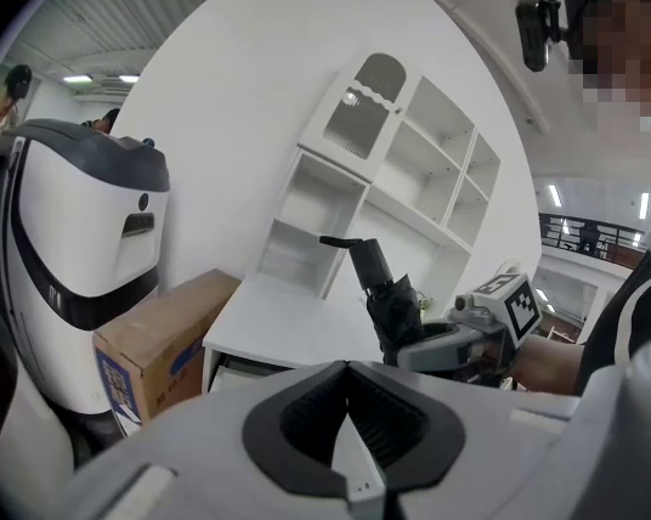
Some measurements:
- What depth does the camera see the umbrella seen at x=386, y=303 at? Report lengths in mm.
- Approx. 177 mm.
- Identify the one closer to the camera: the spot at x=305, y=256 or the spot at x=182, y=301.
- The spot at x=182, y=301.
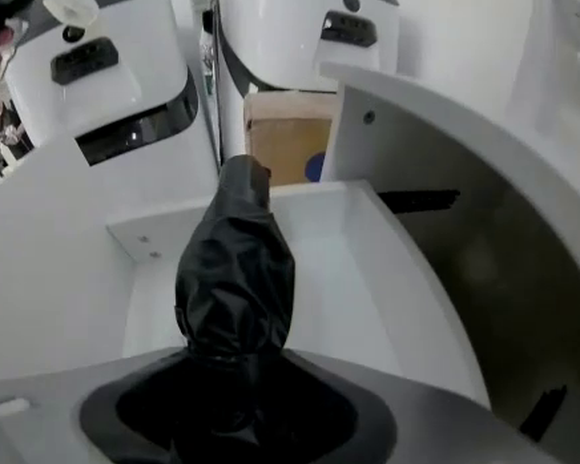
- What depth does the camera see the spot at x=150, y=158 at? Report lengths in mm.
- Approx. 459 mm.
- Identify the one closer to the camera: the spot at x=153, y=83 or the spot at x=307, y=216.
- The spot at x=307, y=216.
